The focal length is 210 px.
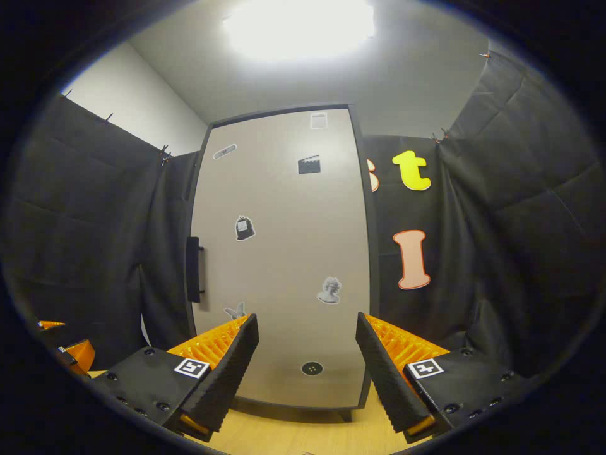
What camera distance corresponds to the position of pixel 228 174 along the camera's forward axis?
401 mm

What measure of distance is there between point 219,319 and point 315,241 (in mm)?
256

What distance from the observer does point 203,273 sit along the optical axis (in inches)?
14.03

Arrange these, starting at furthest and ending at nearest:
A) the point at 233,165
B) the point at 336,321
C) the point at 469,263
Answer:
the point at 469,263, the point at 233,165, the point at 336,321

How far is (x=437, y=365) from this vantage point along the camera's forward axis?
57mm

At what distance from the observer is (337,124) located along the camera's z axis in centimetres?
37.3

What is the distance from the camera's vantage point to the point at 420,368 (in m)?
0.060

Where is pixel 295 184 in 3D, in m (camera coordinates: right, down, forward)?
(-0.015, -0.089, 0.366)

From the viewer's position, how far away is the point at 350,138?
35.9cm

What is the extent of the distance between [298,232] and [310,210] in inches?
1.88

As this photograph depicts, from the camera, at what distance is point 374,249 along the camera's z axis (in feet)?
1.020

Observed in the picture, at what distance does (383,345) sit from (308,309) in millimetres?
238

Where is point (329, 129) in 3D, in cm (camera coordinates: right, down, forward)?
(5.3, -23.2, 37.6)

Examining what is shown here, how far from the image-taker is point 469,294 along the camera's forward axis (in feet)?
1.942

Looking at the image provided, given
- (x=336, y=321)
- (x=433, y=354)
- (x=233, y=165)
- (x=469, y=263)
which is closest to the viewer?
(x=433, y=354)

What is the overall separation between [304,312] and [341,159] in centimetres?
31.9

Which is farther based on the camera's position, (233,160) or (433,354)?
(233,160)

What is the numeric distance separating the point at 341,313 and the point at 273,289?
0.416 feet

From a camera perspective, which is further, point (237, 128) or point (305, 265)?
point (237, 128)

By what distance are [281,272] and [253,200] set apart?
0.163 meters

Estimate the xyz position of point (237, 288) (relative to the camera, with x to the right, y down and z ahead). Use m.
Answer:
(-0.121, 0.127, 0.346)

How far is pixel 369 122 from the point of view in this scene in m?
1.199

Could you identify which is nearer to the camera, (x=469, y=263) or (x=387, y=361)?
(x=387, y=361)
